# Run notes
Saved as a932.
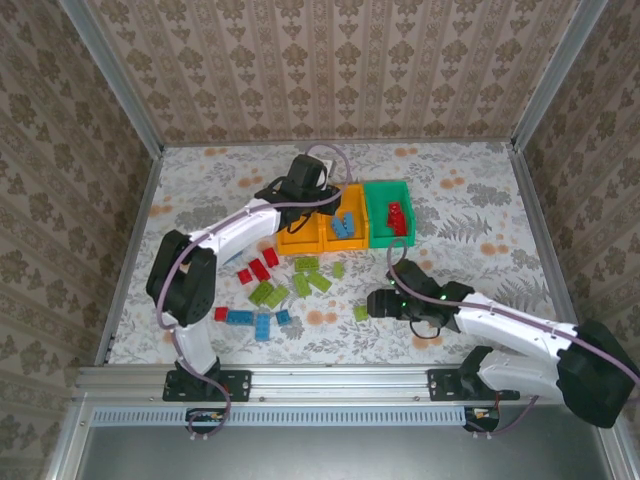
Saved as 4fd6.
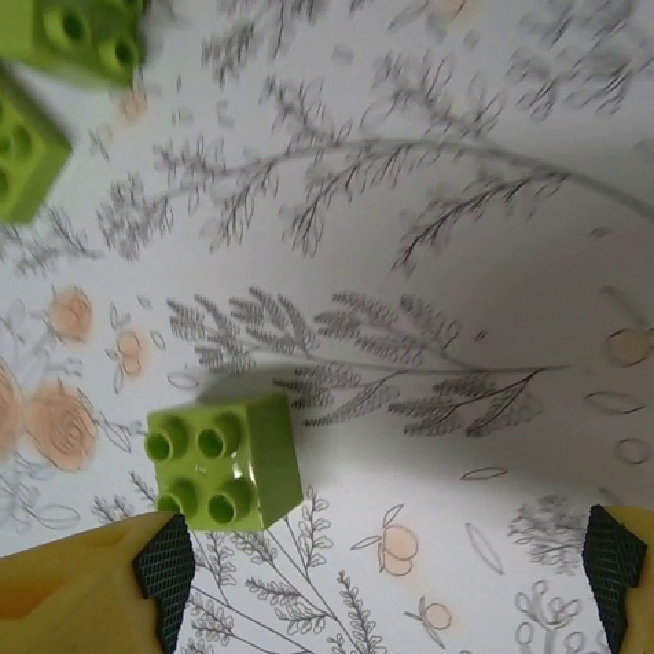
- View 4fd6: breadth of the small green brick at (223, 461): 36 millimeters
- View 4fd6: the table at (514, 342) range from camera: 124 millimeters
